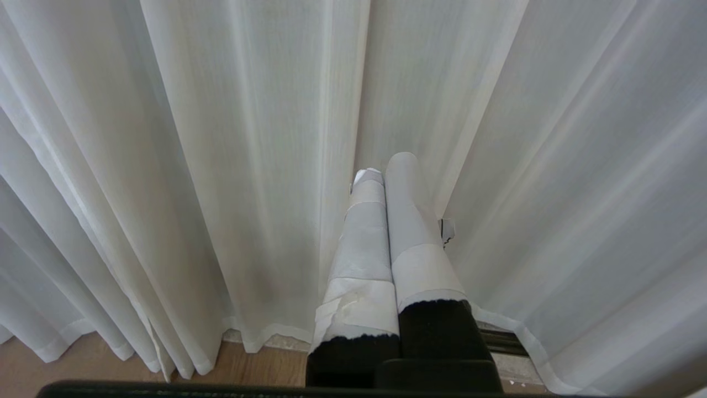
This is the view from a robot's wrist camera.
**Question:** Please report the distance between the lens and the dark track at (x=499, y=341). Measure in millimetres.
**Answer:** 1136 mm

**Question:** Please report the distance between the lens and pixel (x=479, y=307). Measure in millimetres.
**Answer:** 1079 mm

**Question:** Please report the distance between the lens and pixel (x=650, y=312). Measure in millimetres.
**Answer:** 786 mm

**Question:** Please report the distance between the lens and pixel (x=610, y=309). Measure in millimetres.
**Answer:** 855 mm

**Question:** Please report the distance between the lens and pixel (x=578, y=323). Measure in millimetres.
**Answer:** 936 mm

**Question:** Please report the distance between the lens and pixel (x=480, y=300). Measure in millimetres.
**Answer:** 1051 mm

